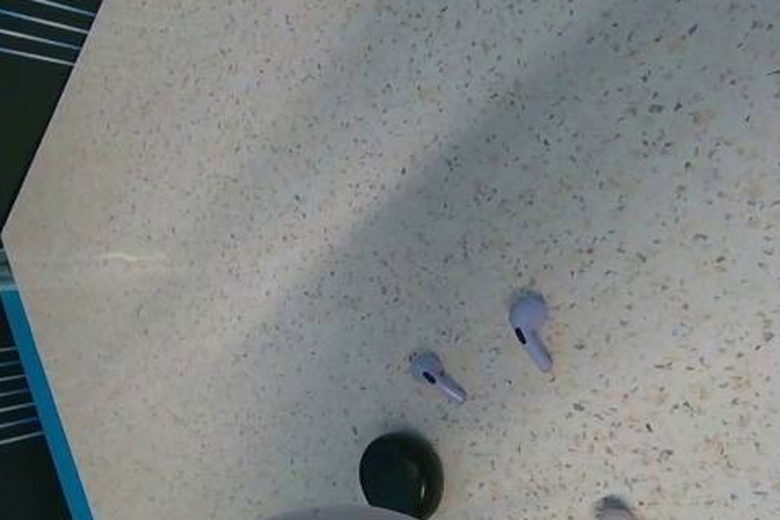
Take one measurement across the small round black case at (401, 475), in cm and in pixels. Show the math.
Real size ≈ 4.6 cm
Edges: (359, 475), (443, 475)
Apparent size = 443 - 359 = 84 px
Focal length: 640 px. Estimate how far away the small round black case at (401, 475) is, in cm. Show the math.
Depth = focal length × real size / apparent size = 640 × 4.6 / 84 = 35.0 cm
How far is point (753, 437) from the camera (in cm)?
23.1
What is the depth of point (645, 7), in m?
0.24
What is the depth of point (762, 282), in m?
0.22
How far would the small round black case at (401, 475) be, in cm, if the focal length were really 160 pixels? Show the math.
Depth = focal length × real size / apparent size = 160 × 4.6 / 84 = 8.8 cm
